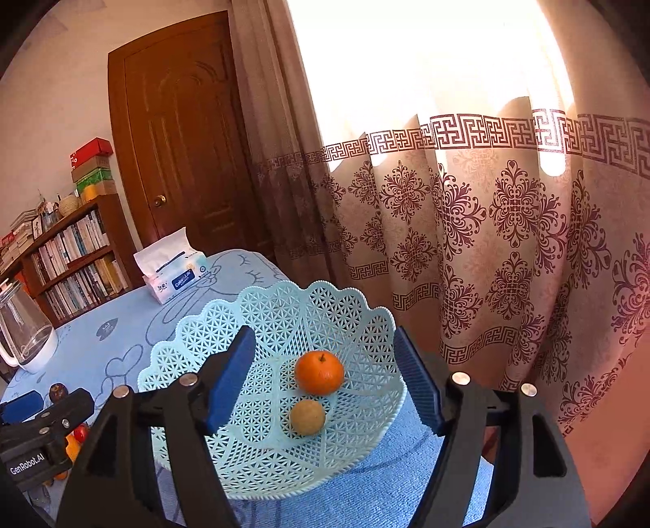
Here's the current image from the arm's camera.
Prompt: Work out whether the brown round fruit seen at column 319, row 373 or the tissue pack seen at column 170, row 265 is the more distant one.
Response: the tissue pack

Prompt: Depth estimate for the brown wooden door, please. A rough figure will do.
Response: 109 cm

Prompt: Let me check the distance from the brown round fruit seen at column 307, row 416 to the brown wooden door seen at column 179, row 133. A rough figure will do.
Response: 149 cm

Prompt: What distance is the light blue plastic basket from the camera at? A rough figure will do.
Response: 14 cm

